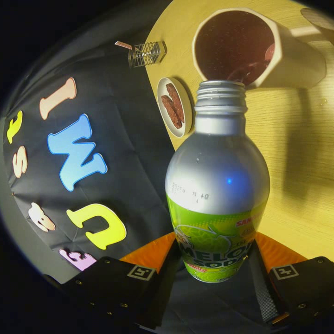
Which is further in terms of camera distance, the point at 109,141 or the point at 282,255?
the point at 109,141

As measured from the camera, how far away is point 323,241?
0.468 ft

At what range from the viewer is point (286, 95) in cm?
13.5

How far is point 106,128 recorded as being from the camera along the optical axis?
67.8 centimetres

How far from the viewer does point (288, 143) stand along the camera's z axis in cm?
16.9

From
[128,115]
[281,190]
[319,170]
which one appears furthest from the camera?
[128,115]

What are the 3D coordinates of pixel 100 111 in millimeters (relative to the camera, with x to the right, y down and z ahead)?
(-352, -303, 664)

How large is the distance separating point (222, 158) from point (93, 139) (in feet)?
2.446

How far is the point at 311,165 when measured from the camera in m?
0.144

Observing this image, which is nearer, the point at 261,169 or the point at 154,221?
the point at 261,169

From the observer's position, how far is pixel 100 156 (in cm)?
69.4

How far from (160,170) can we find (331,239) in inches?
27.57

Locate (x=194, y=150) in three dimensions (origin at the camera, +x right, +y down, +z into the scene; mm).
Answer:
(14, -10, 78)

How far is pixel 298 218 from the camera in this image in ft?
0.659

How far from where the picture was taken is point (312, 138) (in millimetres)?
127

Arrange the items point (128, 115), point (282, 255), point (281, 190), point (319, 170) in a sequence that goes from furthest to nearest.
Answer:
point (128, 115) → point (281, 190) → point (319, 170) → point (282, 255)

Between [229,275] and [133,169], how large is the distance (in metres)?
0.650

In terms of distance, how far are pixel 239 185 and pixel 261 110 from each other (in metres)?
0.200

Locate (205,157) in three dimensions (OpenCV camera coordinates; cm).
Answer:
(1.9, -0.5, 7.3)

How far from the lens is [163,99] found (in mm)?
466

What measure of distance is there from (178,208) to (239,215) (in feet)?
0.114

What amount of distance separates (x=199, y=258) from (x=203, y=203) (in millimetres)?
66

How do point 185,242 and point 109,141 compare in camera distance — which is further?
point 109,141
